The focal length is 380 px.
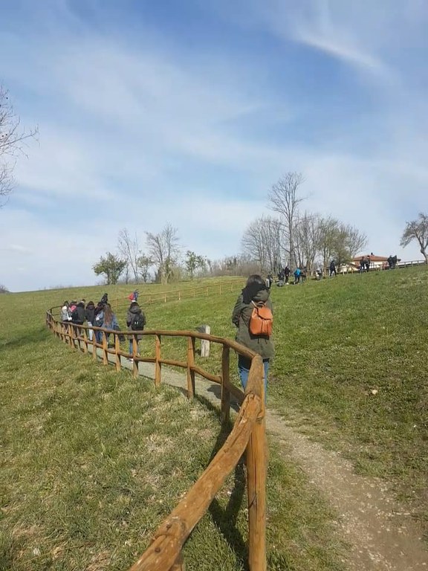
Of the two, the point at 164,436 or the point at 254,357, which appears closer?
the point at 254,357

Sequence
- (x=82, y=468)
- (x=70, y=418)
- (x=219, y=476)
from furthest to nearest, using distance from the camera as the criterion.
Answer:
(x=70, y=418)
(x=82, y=468)
(x=219, y=476)

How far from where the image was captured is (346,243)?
61.7 m

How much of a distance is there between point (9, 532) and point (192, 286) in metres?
46.6

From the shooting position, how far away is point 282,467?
4.09 metres

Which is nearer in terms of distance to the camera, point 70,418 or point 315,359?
point 70,418

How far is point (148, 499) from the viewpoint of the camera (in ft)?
12.2

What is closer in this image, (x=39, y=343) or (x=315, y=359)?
(x=315, y=359)

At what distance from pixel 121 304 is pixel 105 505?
31.2 m

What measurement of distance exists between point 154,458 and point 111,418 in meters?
1.64

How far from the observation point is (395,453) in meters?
4.46

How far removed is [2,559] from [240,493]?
2170 mm

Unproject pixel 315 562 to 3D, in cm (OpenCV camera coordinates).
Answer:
(76, 208, 283)

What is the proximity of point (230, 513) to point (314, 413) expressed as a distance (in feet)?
10.0

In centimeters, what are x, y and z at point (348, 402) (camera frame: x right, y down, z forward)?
(218, 190, 612)

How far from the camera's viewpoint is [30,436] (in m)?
6.00

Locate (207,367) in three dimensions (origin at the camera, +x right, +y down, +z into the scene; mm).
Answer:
(-162, 2108, 9688)

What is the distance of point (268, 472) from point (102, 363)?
23.1 feet

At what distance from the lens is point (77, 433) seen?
5.54 meters

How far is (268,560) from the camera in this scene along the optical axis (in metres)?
2.83

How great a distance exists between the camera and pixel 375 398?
606cm

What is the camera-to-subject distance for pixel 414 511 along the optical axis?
11.2 feet

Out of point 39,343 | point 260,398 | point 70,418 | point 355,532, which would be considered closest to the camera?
point 260,398
